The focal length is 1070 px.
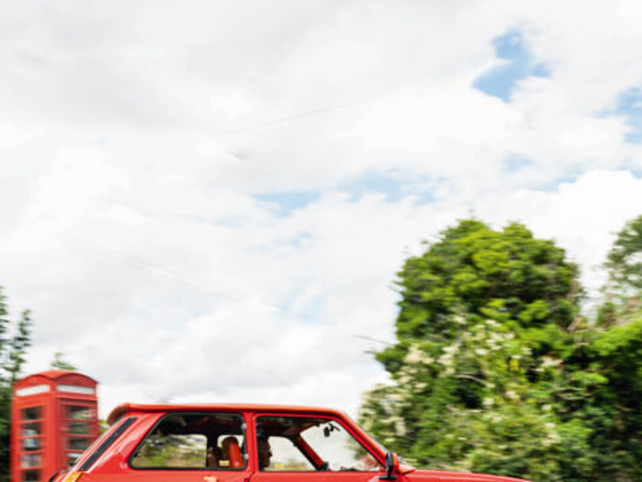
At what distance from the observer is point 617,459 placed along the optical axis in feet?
80.9

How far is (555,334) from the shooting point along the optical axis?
2601 centimetres

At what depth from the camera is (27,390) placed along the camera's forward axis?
15.5m

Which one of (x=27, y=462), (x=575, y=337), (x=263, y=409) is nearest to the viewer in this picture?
(x=263, y=409)

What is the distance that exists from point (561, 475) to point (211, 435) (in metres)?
15.5

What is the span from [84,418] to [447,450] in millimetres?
9347

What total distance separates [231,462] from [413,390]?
15516 mm

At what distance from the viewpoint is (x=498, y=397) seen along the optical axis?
23.2 m

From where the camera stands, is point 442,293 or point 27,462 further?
point 442,293

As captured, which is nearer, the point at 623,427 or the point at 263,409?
the point at 263,409

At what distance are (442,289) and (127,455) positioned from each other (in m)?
19.6

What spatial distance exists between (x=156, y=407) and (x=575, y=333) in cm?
1887

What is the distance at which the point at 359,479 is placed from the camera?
9528mm

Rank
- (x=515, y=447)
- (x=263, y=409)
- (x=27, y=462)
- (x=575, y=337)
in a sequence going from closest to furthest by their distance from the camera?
(x=263, y=409), (x=27, y=462), (x=515, y=447), (x=575, y=337)

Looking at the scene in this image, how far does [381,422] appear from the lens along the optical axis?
24278mm

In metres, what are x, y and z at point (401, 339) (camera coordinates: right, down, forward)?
(2.12, 2.62, 28.36)

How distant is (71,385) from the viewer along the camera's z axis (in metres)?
15.2

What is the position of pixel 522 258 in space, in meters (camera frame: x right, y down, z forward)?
(5.18, 0.45, 27.52)

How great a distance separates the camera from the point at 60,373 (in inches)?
593

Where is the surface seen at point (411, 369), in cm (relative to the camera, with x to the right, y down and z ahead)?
(211, 298, 2486)

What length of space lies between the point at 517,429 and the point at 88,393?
1016cm

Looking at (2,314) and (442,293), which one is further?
(442,293)

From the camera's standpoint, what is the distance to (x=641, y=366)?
25.9m
